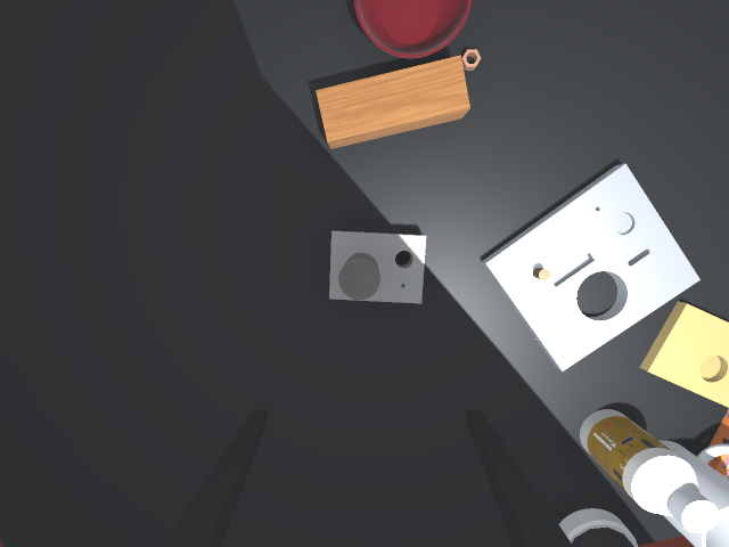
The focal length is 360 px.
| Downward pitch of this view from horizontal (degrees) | 82 |
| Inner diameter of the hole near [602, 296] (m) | 0.053 |
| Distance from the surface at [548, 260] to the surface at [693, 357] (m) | 0.193 |
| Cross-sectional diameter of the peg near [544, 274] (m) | 0.012 |
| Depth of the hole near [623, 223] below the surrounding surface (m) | 0.004 |
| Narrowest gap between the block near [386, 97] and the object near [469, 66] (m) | 0.010 |
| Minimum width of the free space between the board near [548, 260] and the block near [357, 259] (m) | 0.065 |
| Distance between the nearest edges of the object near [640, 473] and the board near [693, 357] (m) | 0.055 |
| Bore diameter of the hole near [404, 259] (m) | 0.018 |
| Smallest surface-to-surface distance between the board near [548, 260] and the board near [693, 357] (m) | 0.016 |
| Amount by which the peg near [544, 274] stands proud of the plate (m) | 0.014 |
